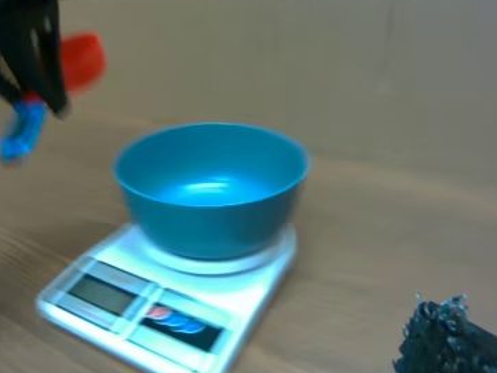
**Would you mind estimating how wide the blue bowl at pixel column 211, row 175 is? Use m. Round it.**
Somewhere near 0.13 m.

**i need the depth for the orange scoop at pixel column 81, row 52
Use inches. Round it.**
The depth is 14 in.

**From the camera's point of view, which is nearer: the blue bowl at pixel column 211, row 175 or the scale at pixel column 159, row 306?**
The scale, I think.

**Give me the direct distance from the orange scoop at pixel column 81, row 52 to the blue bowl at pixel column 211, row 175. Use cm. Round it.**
18 cm

